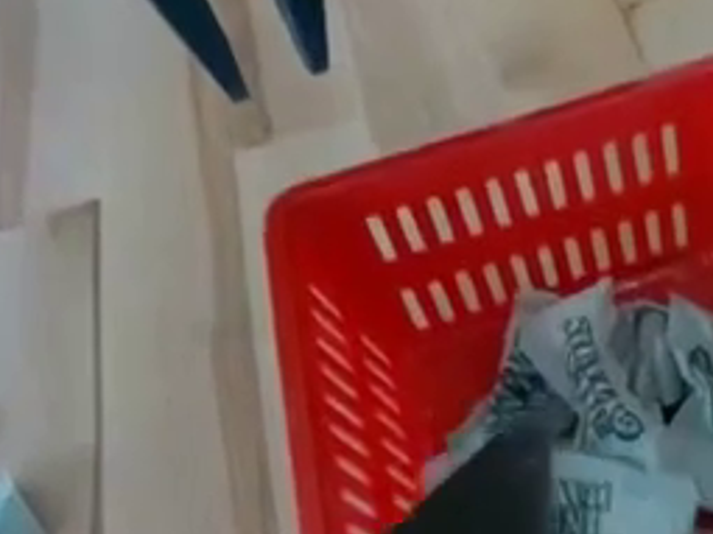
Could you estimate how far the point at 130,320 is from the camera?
281 mm

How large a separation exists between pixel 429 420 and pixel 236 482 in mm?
51

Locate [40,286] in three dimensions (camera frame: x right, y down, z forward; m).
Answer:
(-0.091, 0.006, 0.299)

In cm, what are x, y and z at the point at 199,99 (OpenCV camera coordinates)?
(-5.0, -5.7, 32.9)

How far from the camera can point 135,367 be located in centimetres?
26.9

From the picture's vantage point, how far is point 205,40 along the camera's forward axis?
0.658 ft

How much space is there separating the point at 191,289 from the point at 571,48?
140mm

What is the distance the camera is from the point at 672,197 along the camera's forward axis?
0.21 m

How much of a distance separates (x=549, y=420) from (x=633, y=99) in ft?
0.25

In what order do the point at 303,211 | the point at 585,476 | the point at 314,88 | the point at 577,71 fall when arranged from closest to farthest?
the point at 585,476, the point at 303,211, the point at 577,71, the point at 314,88

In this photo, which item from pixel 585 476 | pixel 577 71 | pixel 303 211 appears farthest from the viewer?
pixel 577 71

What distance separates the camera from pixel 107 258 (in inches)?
11.73

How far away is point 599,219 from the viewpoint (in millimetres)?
215

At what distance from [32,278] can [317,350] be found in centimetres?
14.3

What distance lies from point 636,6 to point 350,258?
0.487 feet

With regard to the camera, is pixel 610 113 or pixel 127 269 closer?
pixel 610 113

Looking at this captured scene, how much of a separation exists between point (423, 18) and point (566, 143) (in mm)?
135

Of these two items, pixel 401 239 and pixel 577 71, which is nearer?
pixel 401 239

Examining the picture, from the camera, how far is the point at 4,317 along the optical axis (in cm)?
29.6

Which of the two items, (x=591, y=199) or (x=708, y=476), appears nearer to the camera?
(x=708, y=476)

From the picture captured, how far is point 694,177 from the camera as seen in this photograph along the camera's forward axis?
208 mm

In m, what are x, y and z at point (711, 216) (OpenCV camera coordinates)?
(0.089, -0.013, 0.215)

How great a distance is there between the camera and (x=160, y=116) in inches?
12.99
